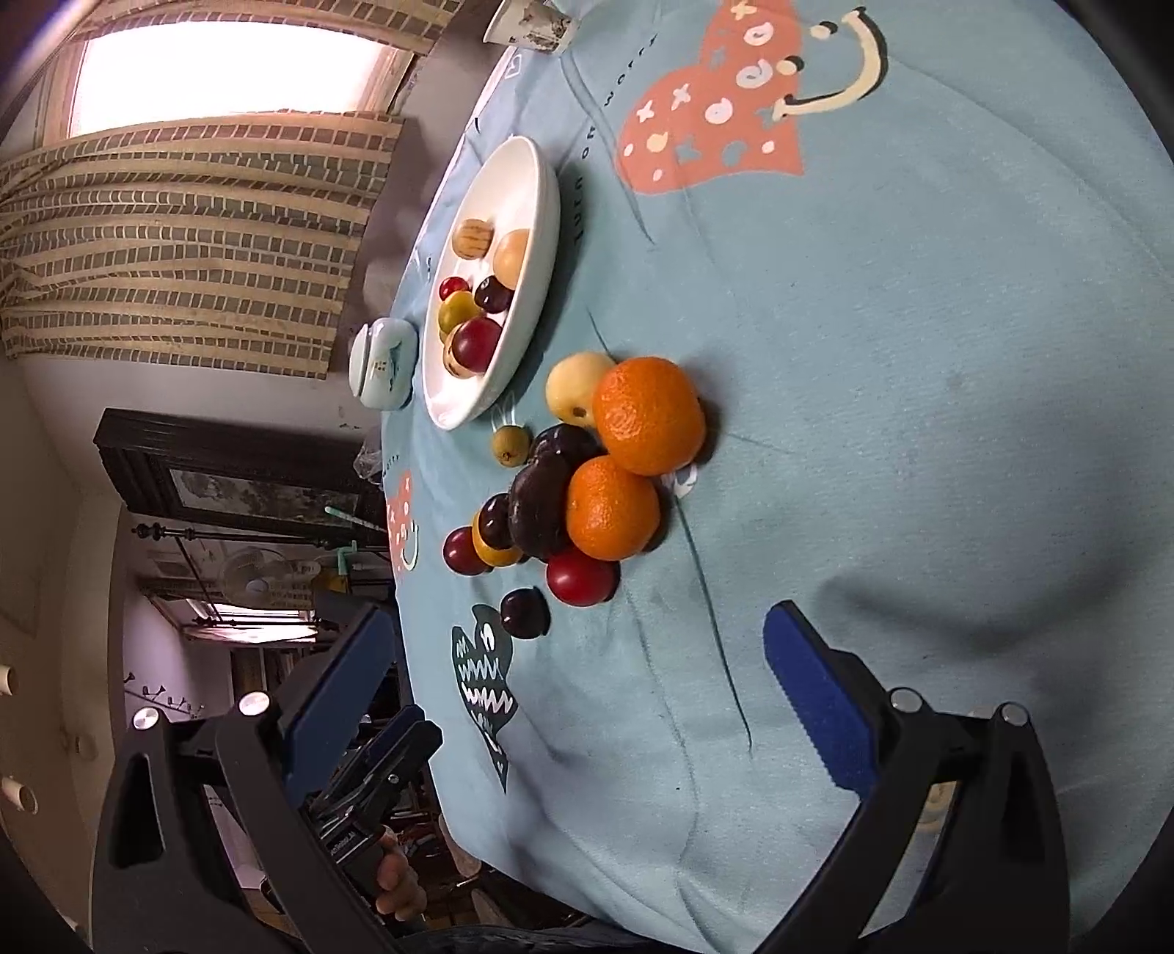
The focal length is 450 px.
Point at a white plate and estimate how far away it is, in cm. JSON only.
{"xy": [511, 194], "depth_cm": 33.4}
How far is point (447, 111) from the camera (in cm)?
79.1
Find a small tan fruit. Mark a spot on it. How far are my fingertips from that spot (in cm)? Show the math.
Where the fingertips would meet: pixel (585, 603), depth ≈ 12.9 cm
Small tan fruit: pixel (572, 379), depth ≈ 20.2 cm
Ahead = object depth - fingertip depth = 20.2 - 12.9 = 7.3 cm
Right of the fingertips ≈ -0.5 cm
Down from the fingertips ≈ -8.2 cm
Distance = sqrt(ahead^2 + right^2 + down^2) = sqrt(7.3^2 + (-0.5)^2 + (-8.2)^2) = 11.0 cm
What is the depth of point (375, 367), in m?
0.544
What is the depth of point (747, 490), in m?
0.156
